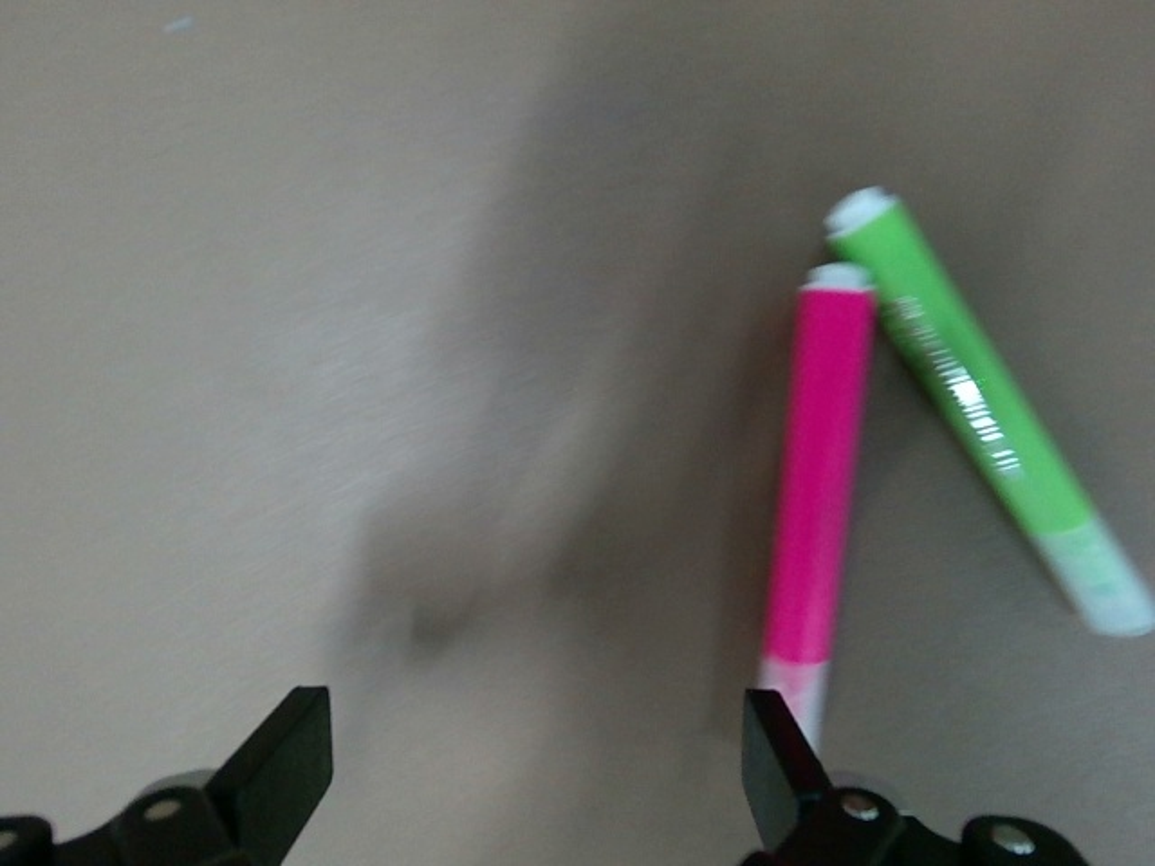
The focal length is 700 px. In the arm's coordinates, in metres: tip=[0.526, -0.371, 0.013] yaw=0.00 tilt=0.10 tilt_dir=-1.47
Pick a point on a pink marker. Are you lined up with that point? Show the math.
Pink marker: at (823, 468)
Spot straight below the gripper: (542, 664)
Offset right in the image ≈ 0.069 m
Offset up in the image ≈ 0.053 m
Image right, in the arm's axes = (cos(yaw), sin(yaw)) = (cos(0.00), sin(0.00)) = (1.000, 0.000)
Image up, in the arm's axes = (-sin(yaw), cos(yaw)) = (0.000, 1.000)
Move = offset right * image right + offset up * image up = 0.069 * (1.000, 0.000) + 0.053 * (0.000, 1.000) = (0.069, 0.053) m
Target = tip + move = (0.526, -0.371) + (0.069, 0.053) = (0.595, -0.318) m
Length of the move = sqrt(0.069^2 + 0.053^2) = 0.087 m
Lined up (within 0.02 m)? 0.087 >= 0.02, so no
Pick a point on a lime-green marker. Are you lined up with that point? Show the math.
Lime-green marker: at (984, 406)
Spot straight below the gripper: (542, 664)
Offset right in the image ≈ 0.107 m
Offset up in the image ≈ 0.067 m
Image right, in the arm's axes = (cos(yaw), sin(yaw)) = (cos(0.00), sin(0.00)) = (1.000, 0.000)
Image up, in the arm's axes = (-sin(yaw), cos(yaw)) = (0.000, 1.000)
Move = offset right * image right + offset up * image up = 0.107 * (1.000, 0.000) + 0.067 * (0.000, 1.000) = (0.107, 0.067) m
Target = tip + move = (0.526, -0.371) + (0.107, 0.067) = (0.633, -0.304) m
Length of the move = sqrt(0.107^2 + 0.067^2) = 0.126 m
Lined up (within 0.02 m)? 0.126 >= 0.02, so no
